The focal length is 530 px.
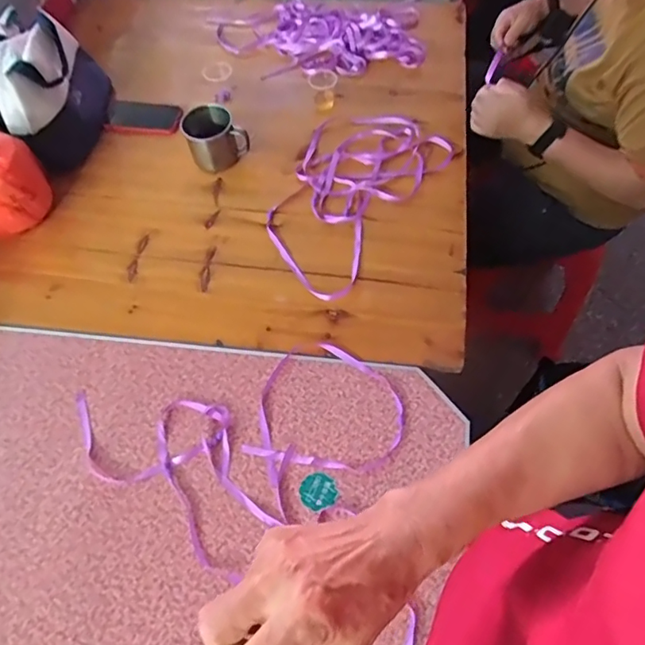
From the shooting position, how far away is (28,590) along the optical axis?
609mm

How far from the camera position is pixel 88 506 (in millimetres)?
652

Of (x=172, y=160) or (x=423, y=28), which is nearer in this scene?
(x=172, y=160)

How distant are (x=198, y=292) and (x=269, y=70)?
520mm

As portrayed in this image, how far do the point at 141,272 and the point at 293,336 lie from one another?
26.1 centimetres

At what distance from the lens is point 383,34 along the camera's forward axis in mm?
1060

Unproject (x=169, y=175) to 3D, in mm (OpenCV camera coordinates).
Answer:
(-262, -253, 915)

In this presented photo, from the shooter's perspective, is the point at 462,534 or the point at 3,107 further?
the point at 3,107

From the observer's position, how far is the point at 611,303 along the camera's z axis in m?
1.534

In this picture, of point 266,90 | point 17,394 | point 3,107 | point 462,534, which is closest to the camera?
point 462,534

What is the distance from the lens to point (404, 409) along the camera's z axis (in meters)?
0.696

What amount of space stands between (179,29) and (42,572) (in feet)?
3.335

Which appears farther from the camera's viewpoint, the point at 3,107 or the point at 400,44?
the point at 400,44

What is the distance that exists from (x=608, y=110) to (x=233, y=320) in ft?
2.322

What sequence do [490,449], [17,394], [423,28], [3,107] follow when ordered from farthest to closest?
[423,28] → [3,107] → [17,394] → [490,449]

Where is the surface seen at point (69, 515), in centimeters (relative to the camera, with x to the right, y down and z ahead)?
(-30.7, 23.4, 64.8)

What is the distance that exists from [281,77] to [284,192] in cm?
29.9

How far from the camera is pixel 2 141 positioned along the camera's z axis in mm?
789

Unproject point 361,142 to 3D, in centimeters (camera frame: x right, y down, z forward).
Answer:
(6.8, -31.7, 94.1)

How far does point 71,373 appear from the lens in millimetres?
739

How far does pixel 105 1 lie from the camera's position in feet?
3.868

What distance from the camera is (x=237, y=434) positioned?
69.1 centimetres

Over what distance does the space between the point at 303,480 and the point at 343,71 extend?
2.580ft
